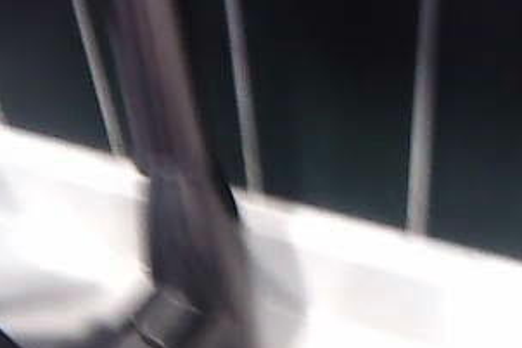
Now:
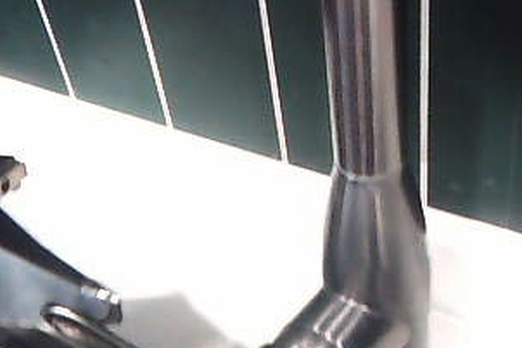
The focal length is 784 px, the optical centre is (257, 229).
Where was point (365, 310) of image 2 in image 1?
[188, 307]
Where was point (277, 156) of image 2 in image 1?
[110, 154]
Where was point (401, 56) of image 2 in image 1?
[192, 54]
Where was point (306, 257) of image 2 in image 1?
hidden
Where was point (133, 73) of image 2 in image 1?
out of view
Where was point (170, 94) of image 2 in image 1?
out of view
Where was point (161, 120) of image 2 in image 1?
out of view
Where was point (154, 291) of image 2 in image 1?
out of view
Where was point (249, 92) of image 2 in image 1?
[75, 90]
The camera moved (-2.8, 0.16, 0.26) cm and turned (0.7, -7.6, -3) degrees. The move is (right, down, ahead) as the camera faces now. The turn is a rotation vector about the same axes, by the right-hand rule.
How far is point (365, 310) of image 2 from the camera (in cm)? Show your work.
Match in image 1: (188, 307)
Lens distortion: small
Without the rotation = (188, 307) rotated by (-0.7, 7.6, 3) degrees = (288, 315)
Disparity in x = 288 - 365 = -77 px
Pixels from centre = 288 - 257 = 31 px
Depth = (focal length * move right - pixels from centre * move ahead) / disparity = (784 * (-2.8) - 31 * 0.26) / (-77) = (-2195.2 - 8.06) / (-77) = -2203.26 / (-77) = 28.6 cm
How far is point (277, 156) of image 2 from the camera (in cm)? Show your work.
Match in image 1: (110, 154)
Lens distortion: small
Without the rotation = (110, 154) rotated by (-0.7, 7.6, 3) degrees = (219, 160)
Disparity in x = 219 - 277 = -58 px
Pixels from centre = 219 - 257 = -38 px
Depth = (focal length * move right - pixels from centre * move ahead) / disparity = (784 * (-2.8) - (-38) * 0.26) / (-58) = (-2195.2 - (-9.88)) / (-58) = -2185.32 / (-58) = 37.7 cm
